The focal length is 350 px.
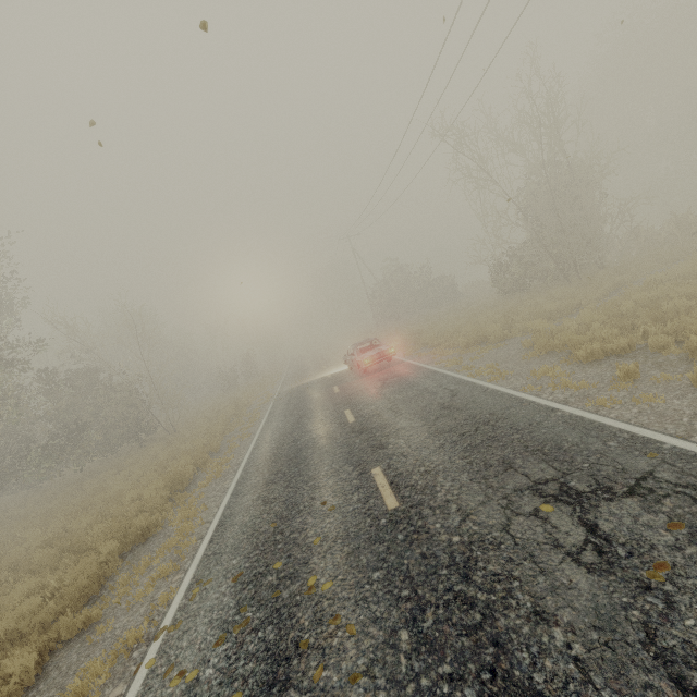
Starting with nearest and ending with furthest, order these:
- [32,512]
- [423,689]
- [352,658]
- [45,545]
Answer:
1. [423,689]
2. [352,658]
3. [45,545]
4. [32,512]

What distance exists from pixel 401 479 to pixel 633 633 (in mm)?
3600

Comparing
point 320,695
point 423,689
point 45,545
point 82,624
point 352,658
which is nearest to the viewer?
point 423,689

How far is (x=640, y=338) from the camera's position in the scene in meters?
8.56

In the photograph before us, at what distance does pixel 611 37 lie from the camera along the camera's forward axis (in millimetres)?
31906

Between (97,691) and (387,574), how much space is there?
12.9ft

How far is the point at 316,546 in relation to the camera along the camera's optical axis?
5133mm

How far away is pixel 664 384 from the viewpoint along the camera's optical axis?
6.17 meters

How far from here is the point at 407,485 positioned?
573 cm

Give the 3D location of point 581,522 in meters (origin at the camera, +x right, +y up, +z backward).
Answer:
(2.49, -1.86, -3.74)

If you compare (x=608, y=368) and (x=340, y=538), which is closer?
(x=340, y=538)

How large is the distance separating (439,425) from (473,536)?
11.8 feet

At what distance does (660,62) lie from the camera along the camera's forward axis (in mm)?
31906

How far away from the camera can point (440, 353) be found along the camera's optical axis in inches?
605

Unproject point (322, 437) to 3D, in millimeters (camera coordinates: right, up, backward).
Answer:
(-729, -2529, -9930)

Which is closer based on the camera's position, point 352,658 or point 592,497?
point 352,658

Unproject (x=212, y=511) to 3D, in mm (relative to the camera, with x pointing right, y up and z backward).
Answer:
(-3313, -3978, -8516)

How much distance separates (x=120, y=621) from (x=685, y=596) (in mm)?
7496

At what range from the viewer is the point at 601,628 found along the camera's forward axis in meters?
2.69

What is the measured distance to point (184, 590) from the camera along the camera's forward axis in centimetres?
555

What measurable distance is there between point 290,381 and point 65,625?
66.1 ft

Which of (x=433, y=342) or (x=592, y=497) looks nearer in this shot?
(x=592, y=497)
